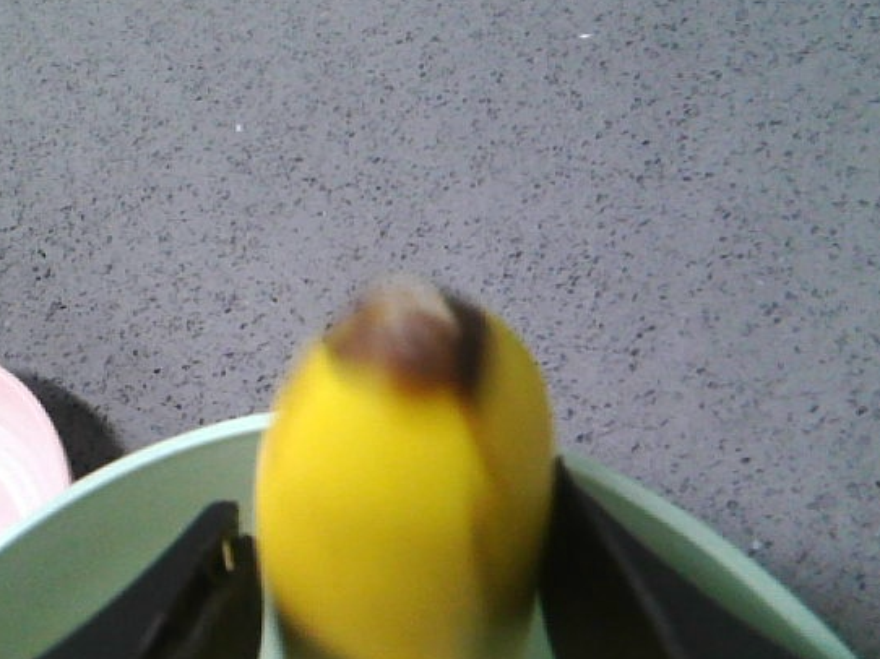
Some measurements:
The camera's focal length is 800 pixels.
how far left or right do the fingers have to go to be in line with the bowl at column 80, row 549
64 mm left

What move do the gripper fingers need, in their own frame, to reach the banana?
1 mm right, 21 mm up and 8 mm back

Tool tip moves 80 mm along its heading. Still short of the bowl at column 80, row 549 afterwards? Write 1 for yes and 0 for no.
0

